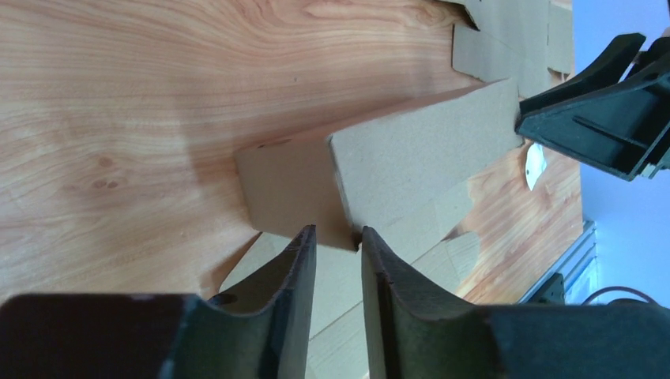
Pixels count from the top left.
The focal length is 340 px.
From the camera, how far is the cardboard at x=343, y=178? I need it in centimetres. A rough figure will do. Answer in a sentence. The z-distance from the camera to the cardboard at x=343, y=178 is 14 centimetres.
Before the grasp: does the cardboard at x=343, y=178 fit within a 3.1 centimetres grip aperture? No
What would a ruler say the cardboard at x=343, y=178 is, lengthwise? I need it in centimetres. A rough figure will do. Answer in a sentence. Along its longest axis, the cardboard at x=343, y=178 measures 19 centimetres.
